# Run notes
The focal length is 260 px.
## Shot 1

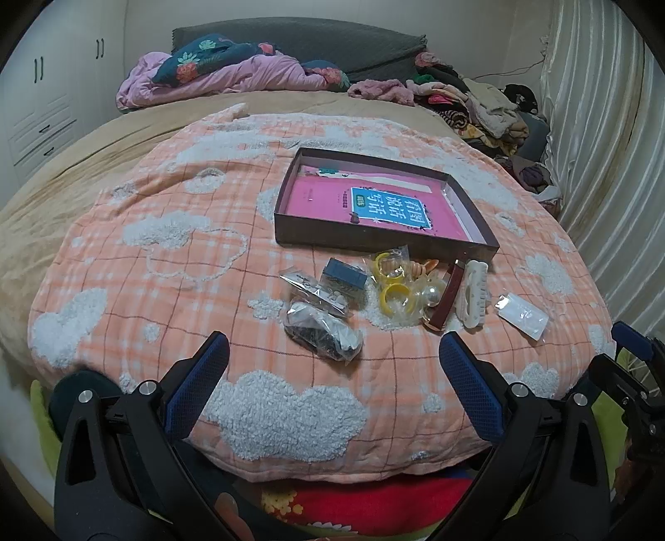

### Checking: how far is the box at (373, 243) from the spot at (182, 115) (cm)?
101.7

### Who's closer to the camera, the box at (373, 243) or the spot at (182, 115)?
box at (373, 243)

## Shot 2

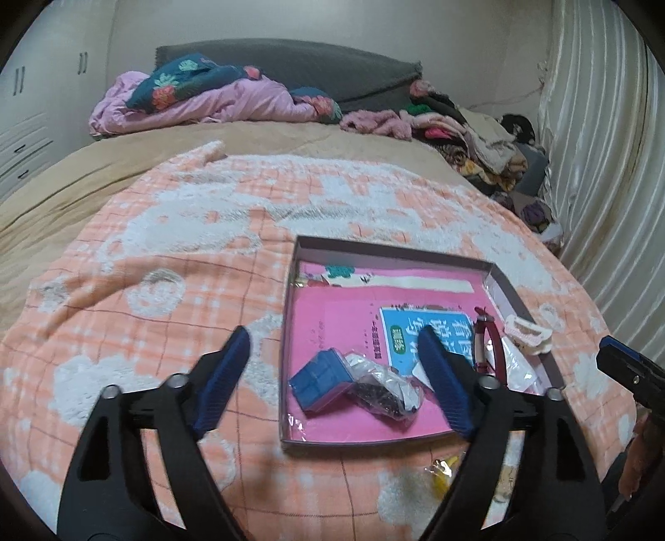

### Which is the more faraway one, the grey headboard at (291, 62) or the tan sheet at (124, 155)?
grey headboard

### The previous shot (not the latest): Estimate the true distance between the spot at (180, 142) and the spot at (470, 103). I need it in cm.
184.6

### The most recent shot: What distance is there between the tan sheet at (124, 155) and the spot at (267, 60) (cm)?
138.5

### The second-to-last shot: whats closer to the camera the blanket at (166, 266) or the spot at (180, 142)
blanket at (166, 266)

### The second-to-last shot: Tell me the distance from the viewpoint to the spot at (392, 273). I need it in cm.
27.1

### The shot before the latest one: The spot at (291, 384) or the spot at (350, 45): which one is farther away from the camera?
spot at (350, 45)

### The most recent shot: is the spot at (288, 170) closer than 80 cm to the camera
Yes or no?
yes

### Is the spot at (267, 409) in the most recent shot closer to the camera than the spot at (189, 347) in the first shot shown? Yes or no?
yes

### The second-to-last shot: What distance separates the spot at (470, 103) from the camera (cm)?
138.1

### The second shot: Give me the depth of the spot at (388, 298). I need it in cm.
29.2

